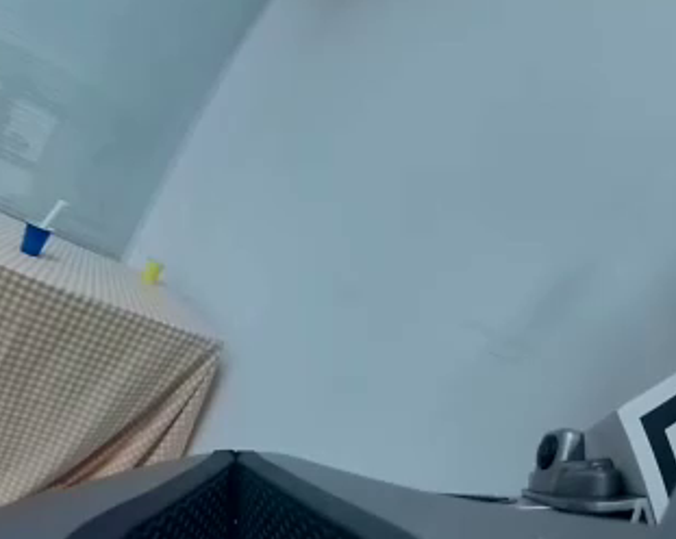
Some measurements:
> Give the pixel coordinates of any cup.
(38,242)
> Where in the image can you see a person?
No person visible
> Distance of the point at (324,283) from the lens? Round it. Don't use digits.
Seventy-seven centimetres
